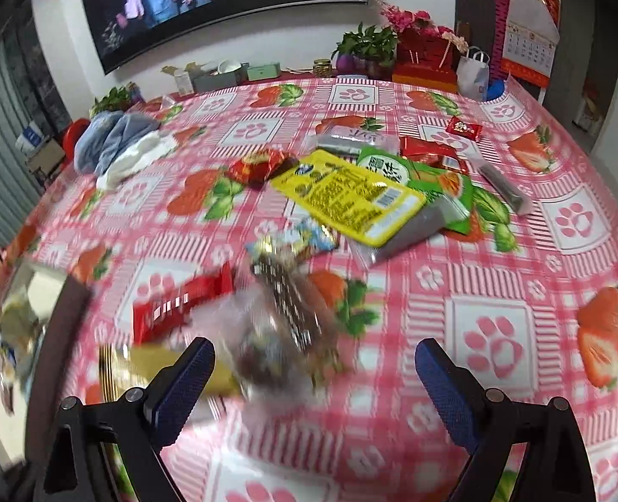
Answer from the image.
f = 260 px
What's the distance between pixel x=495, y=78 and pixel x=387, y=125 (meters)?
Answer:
approx 1.291 meters
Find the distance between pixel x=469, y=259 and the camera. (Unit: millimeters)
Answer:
Looks like 171 millimeters.
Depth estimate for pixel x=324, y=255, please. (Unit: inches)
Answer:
The camera is 7.3 inches from pixel x=324, y=255.
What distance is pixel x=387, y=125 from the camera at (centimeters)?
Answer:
Approximately 29.4 centimeters.
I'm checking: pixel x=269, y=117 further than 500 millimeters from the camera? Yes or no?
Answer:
No
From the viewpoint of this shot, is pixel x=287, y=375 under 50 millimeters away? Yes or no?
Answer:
No
